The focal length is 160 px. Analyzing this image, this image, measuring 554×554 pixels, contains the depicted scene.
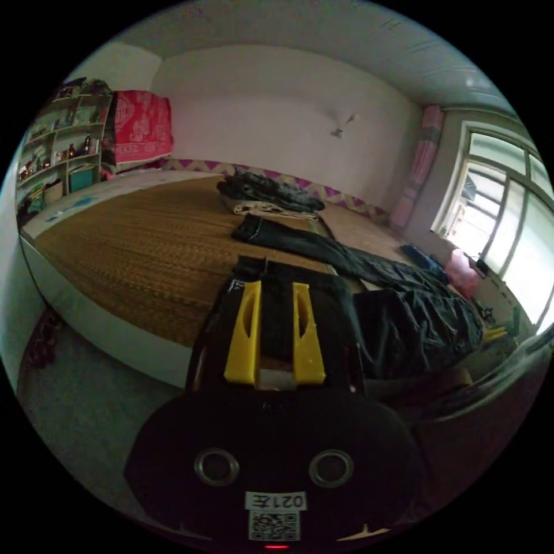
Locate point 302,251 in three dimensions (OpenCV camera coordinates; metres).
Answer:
(0.054, -0.077, 0.405)

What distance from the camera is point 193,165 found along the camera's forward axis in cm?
154.8

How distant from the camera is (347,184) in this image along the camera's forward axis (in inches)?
67.87

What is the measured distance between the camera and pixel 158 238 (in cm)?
29.5

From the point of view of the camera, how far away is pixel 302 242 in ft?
1.49

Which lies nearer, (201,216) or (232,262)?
(232,262)

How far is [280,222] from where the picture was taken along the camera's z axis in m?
0.55

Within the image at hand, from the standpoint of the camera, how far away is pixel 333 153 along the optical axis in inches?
59.79

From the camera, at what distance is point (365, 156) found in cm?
149.1

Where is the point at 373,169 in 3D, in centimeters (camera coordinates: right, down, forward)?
(116.4, -141.5, 157.1)

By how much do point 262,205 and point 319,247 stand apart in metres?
0.27

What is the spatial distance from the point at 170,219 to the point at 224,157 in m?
1.77

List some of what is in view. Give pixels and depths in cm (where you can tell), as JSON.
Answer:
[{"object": "black pants", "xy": [323, 311]}, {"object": "wide bed", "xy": [133, 254]}, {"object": "brown woven mat", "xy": [156, 231], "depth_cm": 31.8}]

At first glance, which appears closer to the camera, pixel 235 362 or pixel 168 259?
pixel 235 362

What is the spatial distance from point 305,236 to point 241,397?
477 millimetres

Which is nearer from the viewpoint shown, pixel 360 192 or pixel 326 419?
pixel 326 419

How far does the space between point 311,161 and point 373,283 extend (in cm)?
184.1

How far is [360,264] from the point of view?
47.7cm
